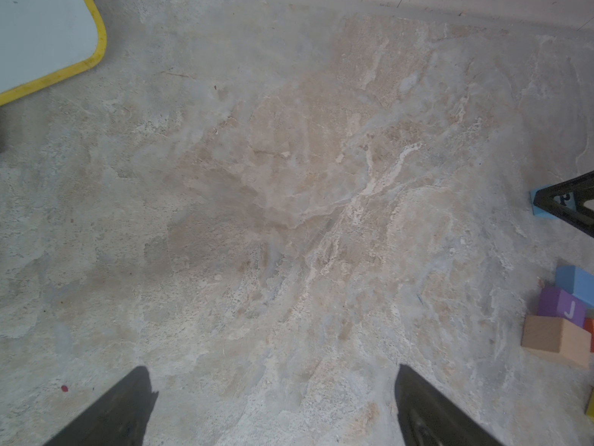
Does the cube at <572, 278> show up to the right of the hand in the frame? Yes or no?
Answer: Yes
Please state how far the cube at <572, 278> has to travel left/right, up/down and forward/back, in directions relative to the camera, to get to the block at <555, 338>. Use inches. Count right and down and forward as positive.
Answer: -1.9, 1.6, -1.2
